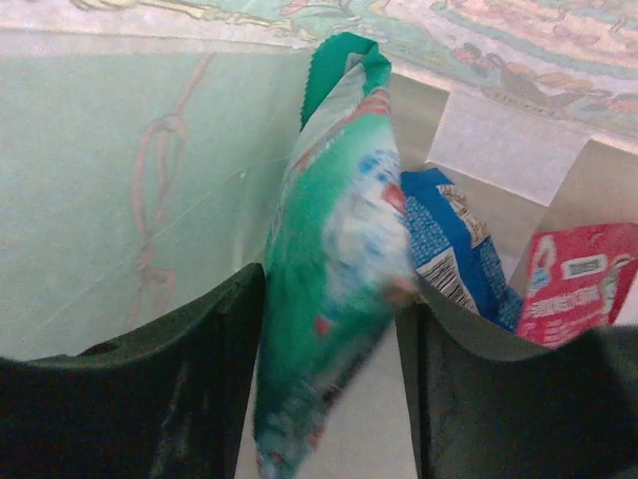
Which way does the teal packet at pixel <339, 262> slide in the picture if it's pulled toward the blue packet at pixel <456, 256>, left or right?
Right
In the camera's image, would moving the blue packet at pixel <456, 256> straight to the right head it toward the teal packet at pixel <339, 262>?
No
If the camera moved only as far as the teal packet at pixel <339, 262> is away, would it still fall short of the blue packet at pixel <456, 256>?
Yes
